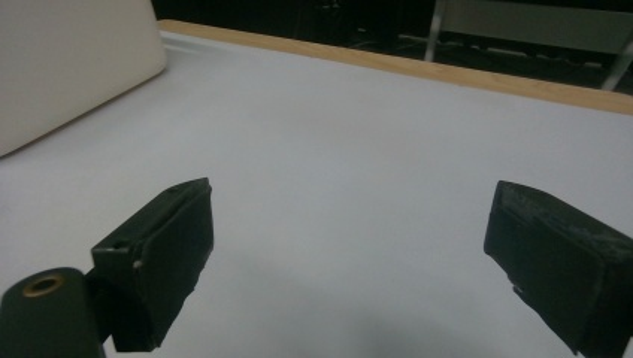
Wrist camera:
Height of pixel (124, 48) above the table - 2.0 in.
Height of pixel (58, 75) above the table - 2.1 in.
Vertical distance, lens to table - 7.4 in.
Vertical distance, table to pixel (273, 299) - 0.0 in.
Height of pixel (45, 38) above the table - 3.4 in.
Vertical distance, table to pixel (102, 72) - 1.5 in.
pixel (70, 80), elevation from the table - 1.8 in.
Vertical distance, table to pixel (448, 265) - 0.0 in.
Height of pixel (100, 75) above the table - 1.4 in.
